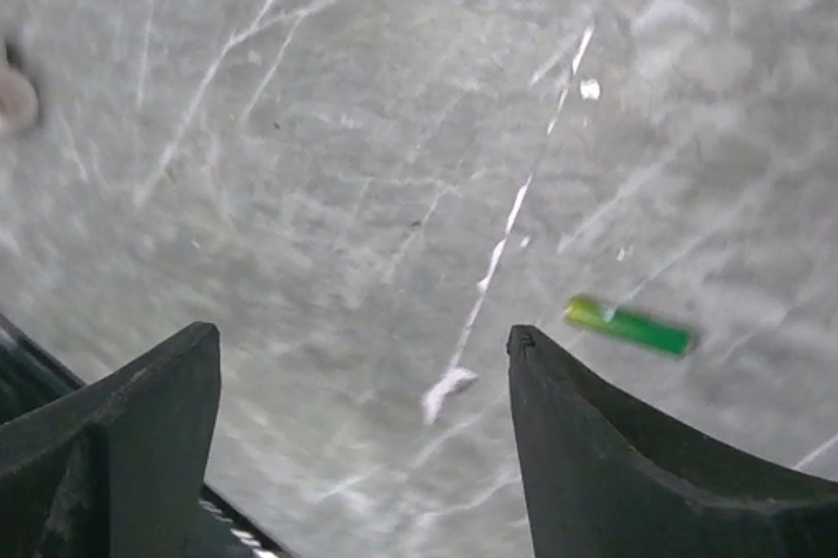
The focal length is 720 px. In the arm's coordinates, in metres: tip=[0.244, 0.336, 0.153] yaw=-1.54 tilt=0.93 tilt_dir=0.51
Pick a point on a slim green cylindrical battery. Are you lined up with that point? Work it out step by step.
Slim green cylindrical battery: pixel (597, 317)
Spot straight below the gripper: (574, 267)
Offset right in the image ≈ 0.009 m
Offset up in the image ≈ -0.018 m
Image right, in the arm's axes = (cos(yaw), sin(yaw)) = (cos(-1.54), sin(-1.54)) = (0.031, -1.000)
Image up, in the arm's axes = (-sin(yaw), cos(yaw)) = (1.000, 0.031)
Move = offset right * image right + offset up * image up = 0.009 * (0.031, -1.000) + (-0.018) * (1.000, 0.031) = (-0.018, -0.010) m
Goal = tip + move = (0.244, 0.336) + (-0.018, -0.010) = (0.226, 0.326) m
Distance to move = sqrt((-0.018)^2 + (-0.010)^2) = 0.021 m
Lined up (within 0.02 m)? 0.021 >= 0.02, so no
